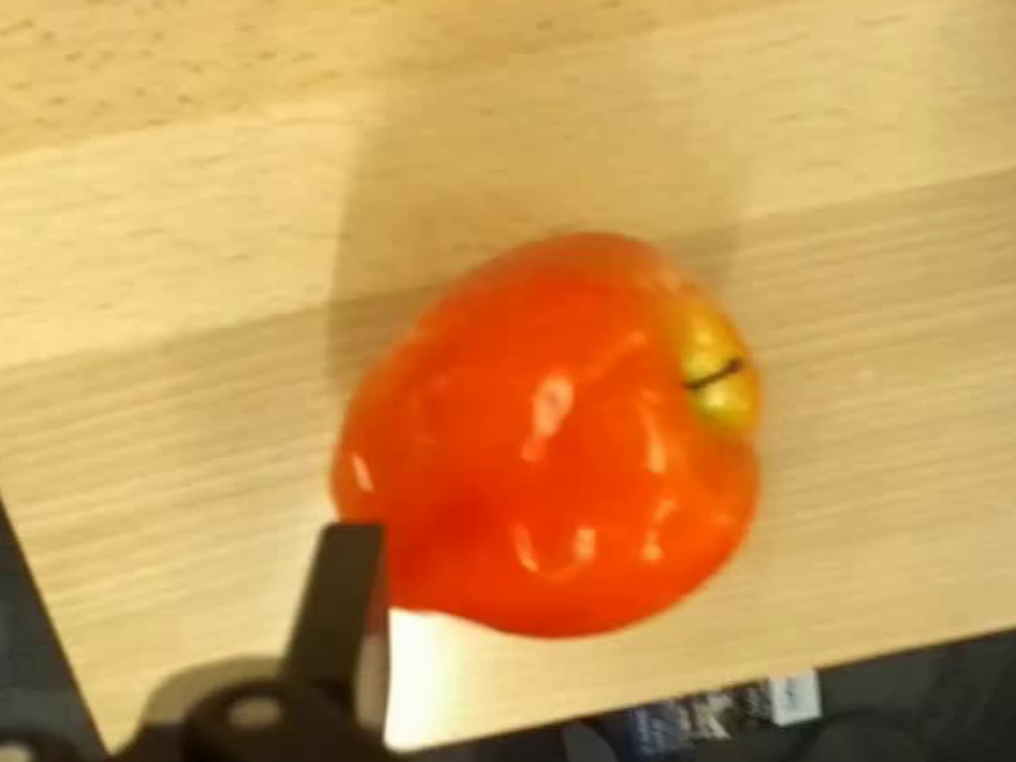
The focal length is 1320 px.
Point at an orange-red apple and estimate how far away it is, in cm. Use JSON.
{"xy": [555, 433], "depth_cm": 22.8}
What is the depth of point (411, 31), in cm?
25.6
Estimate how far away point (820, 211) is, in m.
0.283
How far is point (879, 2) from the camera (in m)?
0.263
